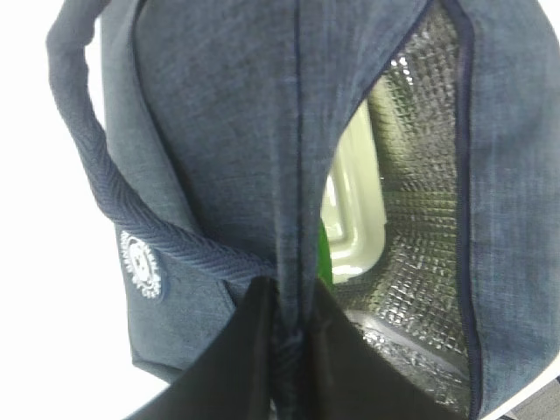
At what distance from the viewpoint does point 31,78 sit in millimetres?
235

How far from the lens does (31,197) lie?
23.8cm

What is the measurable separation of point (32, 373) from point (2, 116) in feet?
0.473

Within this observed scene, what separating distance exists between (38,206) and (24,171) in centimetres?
2.0

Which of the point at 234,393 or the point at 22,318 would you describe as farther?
the point at 22,318

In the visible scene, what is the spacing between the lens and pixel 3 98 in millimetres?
231

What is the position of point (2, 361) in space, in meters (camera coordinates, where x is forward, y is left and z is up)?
(0.240, 0.154, -0.092)

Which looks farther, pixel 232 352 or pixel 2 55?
pixel 2 55

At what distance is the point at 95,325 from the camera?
25.5 cm

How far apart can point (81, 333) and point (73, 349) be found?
0.010m

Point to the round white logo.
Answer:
[141, 263]

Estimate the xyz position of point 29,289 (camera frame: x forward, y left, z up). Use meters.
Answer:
(0.243, 0.140, -0.052)

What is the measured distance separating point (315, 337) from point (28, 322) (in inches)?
8.58

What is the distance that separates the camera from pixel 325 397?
2.70 inches

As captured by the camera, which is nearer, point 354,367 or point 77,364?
point 354,367

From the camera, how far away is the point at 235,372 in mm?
75

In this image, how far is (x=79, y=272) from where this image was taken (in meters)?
0.249

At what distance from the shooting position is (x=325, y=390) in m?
0.071
